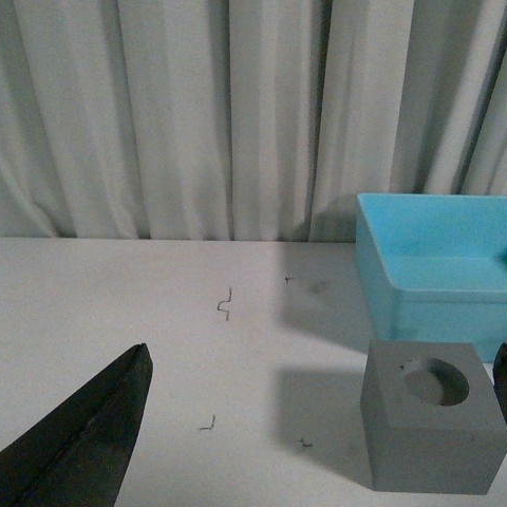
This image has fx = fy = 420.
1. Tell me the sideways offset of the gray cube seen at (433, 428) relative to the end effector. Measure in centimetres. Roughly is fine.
10 centimetres right to line up with the gray cube seen at (433, 428).
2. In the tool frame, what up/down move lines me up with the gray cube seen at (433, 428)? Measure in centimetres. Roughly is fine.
For the arm to point straight at the gray cube seen at (433, 428), its up/down shift in the gripper's frame is 18 centimetres down.
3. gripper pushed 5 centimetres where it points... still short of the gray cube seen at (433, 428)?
yes
